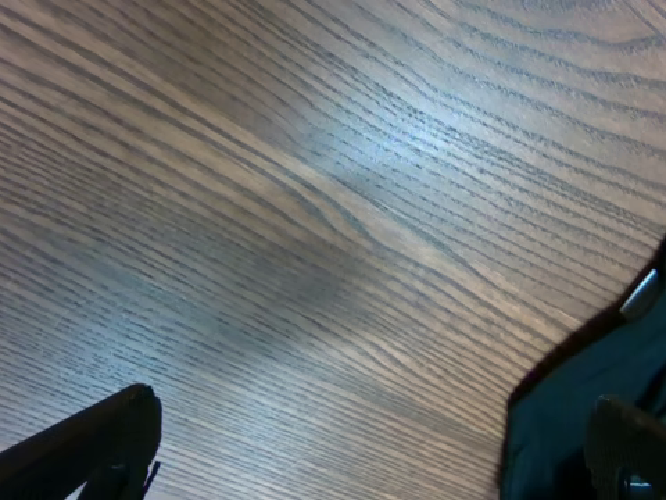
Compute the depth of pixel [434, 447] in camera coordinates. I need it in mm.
220

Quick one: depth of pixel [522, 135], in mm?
181

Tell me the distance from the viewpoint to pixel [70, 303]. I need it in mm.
182

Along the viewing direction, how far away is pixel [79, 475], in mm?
75

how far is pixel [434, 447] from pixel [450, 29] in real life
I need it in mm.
190

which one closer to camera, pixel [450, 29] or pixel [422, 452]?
pixel [450, 29]

